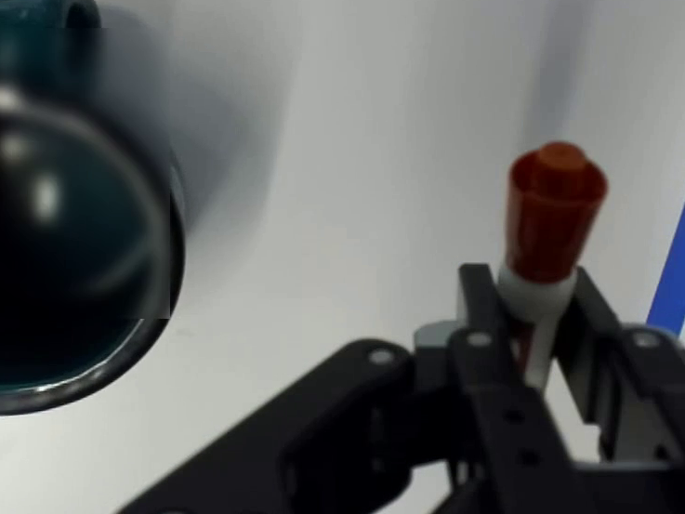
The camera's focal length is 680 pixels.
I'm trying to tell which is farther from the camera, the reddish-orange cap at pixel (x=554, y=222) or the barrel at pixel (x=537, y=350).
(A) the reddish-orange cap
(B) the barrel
B
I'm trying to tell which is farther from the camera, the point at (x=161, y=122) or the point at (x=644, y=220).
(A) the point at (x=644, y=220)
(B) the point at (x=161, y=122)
A
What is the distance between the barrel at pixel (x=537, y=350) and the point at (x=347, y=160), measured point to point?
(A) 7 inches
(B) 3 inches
A
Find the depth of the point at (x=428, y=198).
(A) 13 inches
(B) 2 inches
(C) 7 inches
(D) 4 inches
A
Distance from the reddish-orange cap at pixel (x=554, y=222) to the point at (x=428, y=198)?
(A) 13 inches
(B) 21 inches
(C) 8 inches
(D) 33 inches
C
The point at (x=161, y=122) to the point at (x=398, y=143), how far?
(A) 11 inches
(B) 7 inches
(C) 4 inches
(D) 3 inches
C
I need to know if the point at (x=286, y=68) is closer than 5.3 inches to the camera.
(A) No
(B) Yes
A
